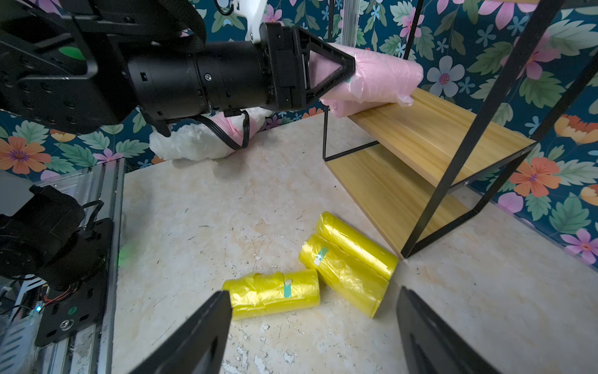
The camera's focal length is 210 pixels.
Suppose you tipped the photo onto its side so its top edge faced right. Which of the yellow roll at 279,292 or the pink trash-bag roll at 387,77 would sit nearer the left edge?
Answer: The yellow roll
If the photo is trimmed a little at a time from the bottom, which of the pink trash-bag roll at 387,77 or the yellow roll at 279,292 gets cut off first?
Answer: The yellow roll
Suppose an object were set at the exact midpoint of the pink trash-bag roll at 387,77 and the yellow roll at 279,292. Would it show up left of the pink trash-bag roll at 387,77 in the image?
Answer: Yes
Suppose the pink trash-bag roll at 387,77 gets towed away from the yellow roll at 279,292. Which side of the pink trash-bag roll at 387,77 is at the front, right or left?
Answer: Right
